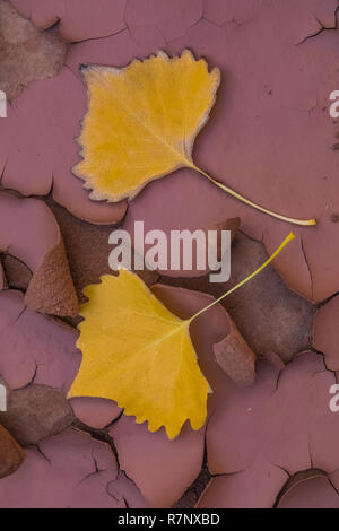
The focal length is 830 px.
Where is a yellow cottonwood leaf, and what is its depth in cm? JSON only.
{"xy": [146, 124], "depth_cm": 32.1}
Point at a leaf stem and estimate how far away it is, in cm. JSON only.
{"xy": [251, 203], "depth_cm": 32.5}
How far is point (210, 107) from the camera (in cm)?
32.3
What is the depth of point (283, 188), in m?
0.33
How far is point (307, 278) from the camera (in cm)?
32.3
